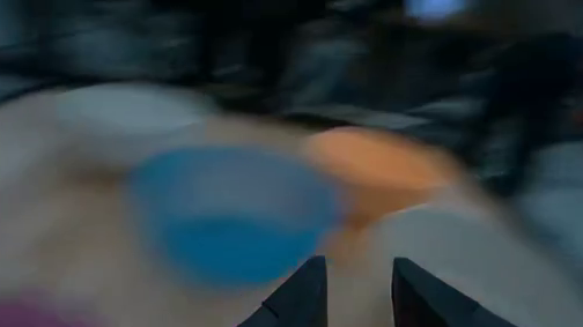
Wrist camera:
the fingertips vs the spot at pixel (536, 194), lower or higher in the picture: Lower.
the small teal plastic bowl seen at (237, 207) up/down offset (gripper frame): Down by 74 millimetres.
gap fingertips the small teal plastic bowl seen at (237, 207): 280 millimetres.
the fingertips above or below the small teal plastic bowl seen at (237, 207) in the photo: Below.
